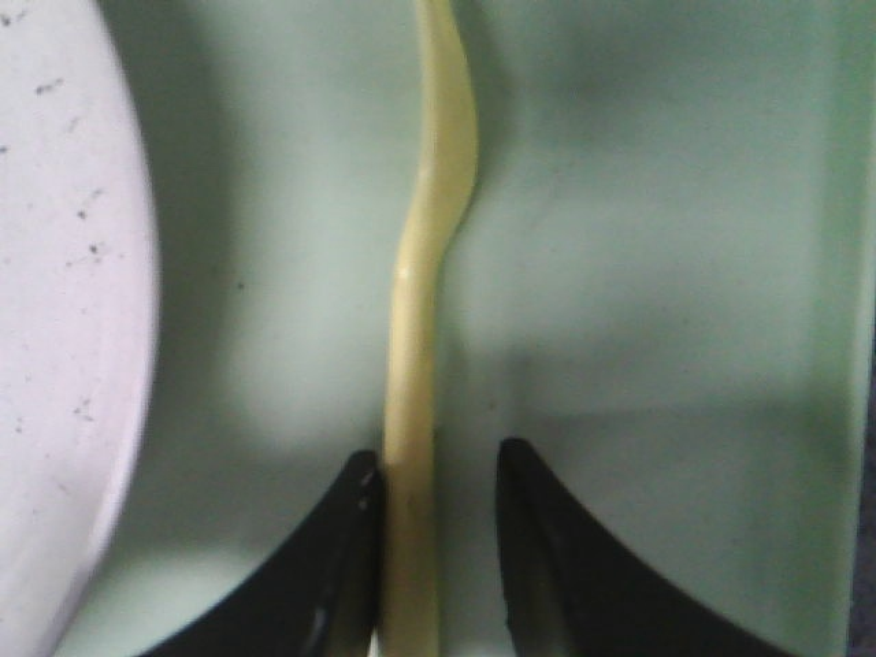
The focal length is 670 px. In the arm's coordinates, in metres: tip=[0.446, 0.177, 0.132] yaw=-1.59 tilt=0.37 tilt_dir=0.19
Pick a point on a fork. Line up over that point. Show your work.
Fork: pixel (415, 342)
Spot straight below the gripper: (452, 494)
Offset right in the picture: about -0.006 m
Offset up in the picture: about 0.027 m
Picture right, in the arm's axes = (cos(yaw), sin(yaw)) = (cos(-1.59), sin(-1.59)) = (-0.019, -1.000)
Picture up, in the arm's axes = (-sin(yaw), cos(yaw)) = (1.000, -0.019)
Move = offset right * picture right + offset up * picture up = -0.006 * (-0.019, -1.000) + 0.027 * (1.000, -0.019) = (0.027, 0.005) m
Target = tip + move = (0.446, 0.177) + (0.027, 0.005) = (0.473, 0.182) m
Distance to move = sqrt(0.027^2 + 0.005^2) = 0.027 m
Already lined up (within 0.02 m)? 0.027 >= 0.02, so no
